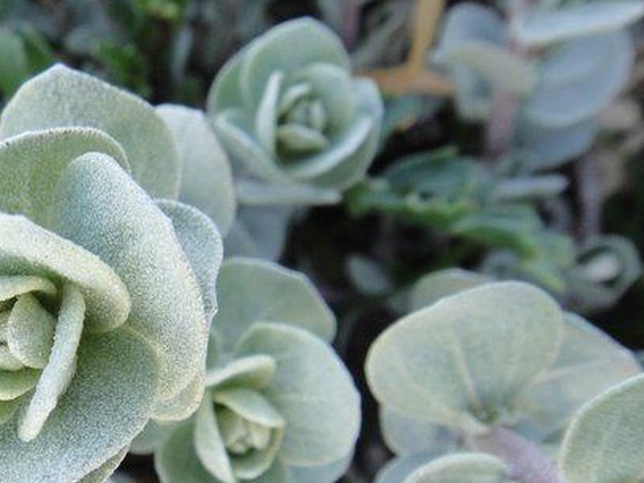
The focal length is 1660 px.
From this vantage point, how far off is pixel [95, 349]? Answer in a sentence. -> The depth of pixel [95, 349] is 163mm.
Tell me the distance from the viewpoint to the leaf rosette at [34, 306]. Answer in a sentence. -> The depth at the leaf rosette at [34, 306] is 159mm.
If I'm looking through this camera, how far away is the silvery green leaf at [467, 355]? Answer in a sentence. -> From the lens, the silvery green leaf at [467, 355] is about 202mm away.
